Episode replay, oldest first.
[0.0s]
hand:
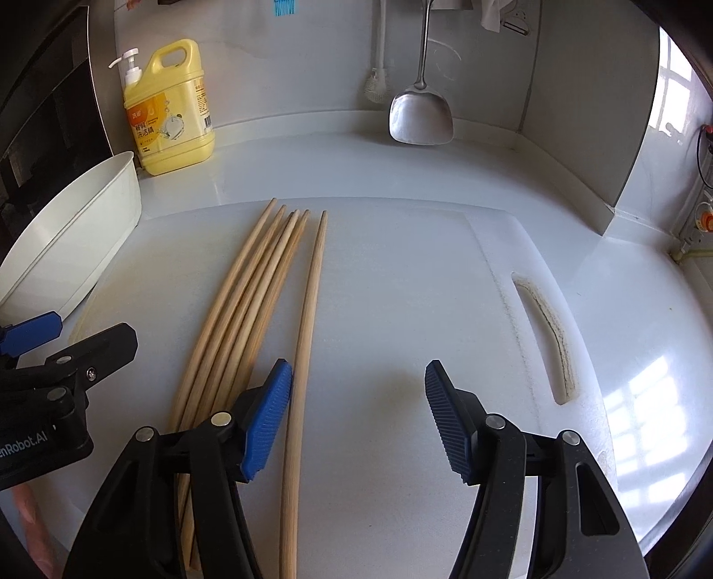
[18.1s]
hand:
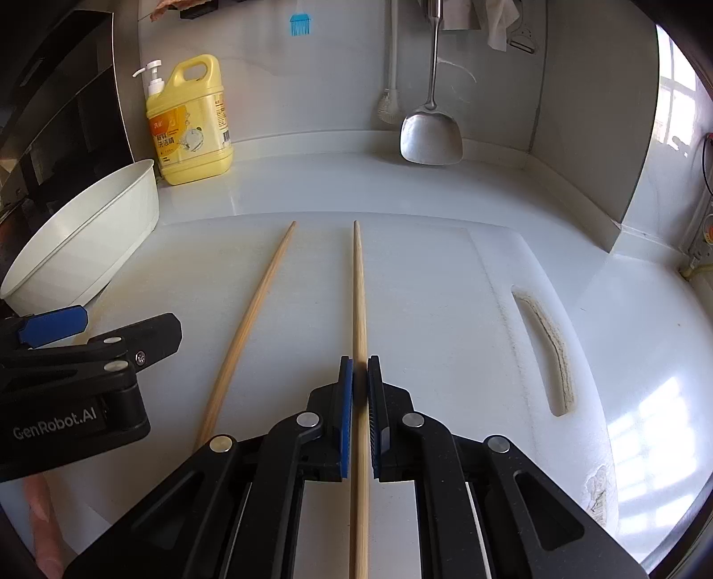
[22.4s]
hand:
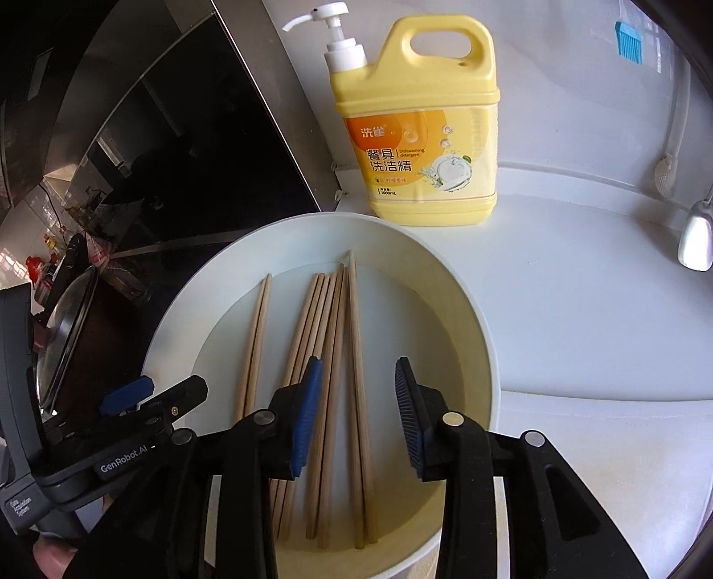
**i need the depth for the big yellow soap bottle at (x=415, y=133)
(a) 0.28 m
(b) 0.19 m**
b

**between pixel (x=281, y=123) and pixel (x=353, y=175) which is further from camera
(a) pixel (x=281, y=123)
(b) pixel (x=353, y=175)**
b

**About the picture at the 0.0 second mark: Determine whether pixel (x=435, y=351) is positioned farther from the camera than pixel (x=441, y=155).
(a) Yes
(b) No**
b

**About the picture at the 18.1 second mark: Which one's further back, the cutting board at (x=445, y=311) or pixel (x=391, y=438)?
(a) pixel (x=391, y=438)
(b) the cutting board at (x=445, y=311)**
b

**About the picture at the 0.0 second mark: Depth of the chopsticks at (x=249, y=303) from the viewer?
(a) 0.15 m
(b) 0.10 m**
a

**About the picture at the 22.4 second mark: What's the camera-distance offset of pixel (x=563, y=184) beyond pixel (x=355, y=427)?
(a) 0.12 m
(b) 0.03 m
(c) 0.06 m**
c

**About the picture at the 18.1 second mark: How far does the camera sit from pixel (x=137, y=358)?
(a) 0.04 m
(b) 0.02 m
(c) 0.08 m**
c

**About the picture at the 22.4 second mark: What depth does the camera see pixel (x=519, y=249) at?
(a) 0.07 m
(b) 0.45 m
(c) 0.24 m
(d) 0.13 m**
c

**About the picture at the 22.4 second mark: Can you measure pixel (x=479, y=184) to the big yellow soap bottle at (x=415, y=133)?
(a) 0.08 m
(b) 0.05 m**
a

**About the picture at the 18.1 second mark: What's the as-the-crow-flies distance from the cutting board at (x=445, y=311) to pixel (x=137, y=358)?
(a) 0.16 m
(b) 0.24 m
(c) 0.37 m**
a

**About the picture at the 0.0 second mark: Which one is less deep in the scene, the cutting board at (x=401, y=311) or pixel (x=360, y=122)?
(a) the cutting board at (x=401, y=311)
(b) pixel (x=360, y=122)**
a

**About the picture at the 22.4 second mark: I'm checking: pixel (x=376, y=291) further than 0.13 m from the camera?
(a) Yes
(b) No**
a

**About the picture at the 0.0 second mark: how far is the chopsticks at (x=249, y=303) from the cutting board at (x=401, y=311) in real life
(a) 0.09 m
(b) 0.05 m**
a

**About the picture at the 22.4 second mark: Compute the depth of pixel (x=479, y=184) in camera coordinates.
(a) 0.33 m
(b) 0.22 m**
b

